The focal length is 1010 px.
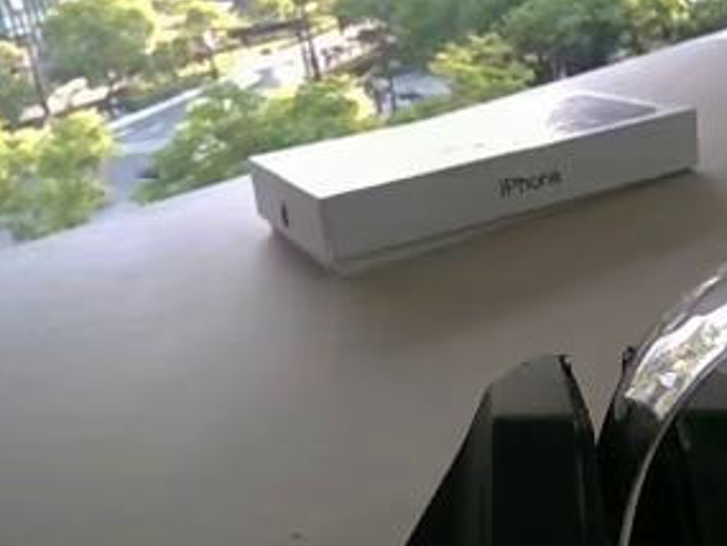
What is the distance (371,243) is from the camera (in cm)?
39.4

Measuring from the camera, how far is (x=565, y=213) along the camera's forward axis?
0.405 meters

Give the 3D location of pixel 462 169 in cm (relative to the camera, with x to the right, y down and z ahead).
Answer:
(4.0, -4.1, 39.8)

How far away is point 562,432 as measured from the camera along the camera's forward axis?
75 millimetres

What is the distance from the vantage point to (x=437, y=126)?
1.498ft

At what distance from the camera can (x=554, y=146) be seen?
410 millimetres

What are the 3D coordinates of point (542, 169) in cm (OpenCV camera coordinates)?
(7.4, -4.2, 40.9)

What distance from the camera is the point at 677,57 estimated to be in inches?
26.59

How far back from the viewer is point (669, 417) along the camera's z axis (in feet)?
0.251

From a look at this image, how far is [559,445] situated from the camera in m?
0.074

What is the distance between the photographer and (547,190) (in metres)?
0.412

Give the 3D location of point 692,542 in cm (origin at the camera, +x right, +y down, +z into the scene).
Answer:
(2.2, 1.8, 6.6)
